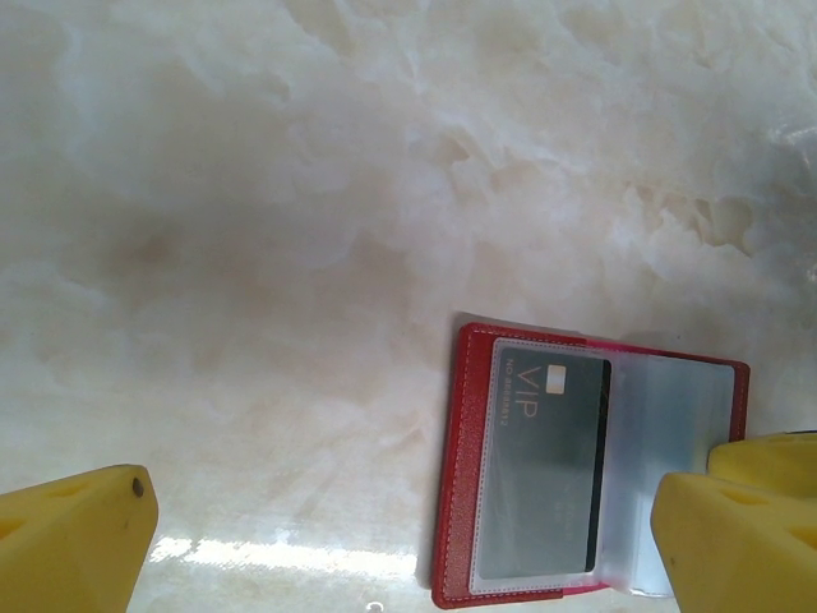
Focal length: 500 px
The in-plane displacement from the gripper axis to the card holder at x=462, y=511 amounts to 2.2cm right and 7.5cm down.
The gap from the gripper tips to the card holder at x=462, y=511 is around 10.1cm.
